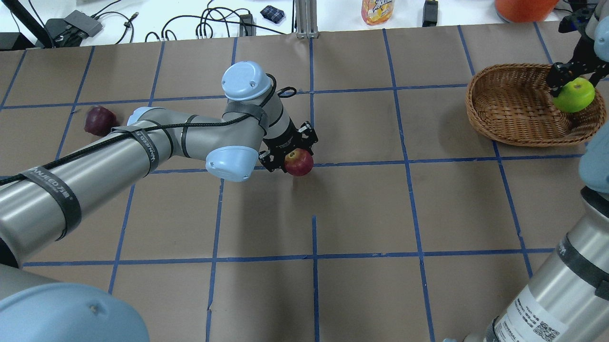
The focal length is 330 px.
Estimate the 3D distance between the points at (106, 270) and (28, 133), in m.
0.526
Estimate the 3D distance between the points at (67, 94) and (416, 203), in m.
1.092
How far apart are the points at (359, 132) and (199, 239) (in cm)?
50.5
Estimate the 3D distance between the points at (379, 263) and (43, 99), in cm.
111.3
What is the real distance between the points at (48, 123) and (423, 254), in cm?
112.0
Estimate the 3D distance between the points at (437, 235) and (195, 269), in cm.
58.1
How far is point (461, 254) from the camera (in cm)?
76.9
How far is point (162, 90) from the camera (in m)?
1.016
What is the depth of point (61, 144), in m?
0.955
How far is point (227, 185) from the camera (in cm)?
87.2
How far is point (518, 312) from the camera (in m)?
0.421
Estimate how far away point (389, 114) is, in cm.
94.0
